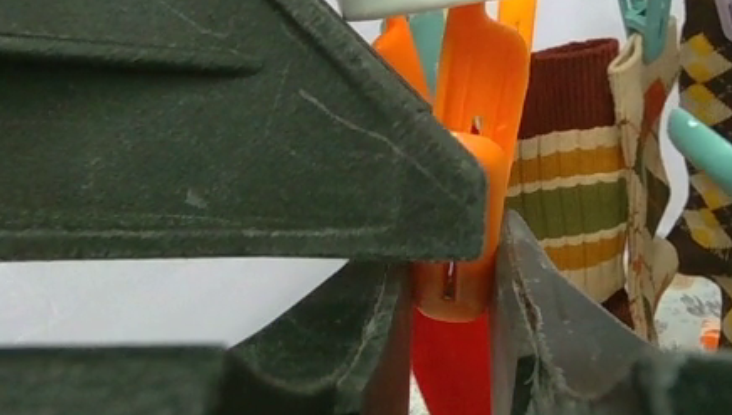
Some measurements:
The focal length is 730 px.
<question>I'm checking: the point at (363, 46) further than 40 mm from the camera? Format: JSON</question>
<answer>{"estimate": true}</answer>
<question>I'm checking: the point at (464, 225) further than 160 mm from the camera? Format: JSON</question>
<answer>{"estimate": false}</answer>
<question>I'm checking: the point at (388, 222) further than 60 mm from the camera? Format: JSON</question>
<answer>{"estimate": true}</answer>
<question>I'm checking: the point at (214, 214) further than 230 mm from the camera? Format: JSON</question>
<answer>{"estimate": false}</answer>
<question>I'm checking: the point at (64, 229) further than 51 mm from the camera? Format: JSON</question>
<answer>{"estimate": true}</answer>
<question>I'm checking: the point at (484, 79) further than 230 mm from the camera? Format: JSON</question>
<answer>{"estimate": false}</answer>
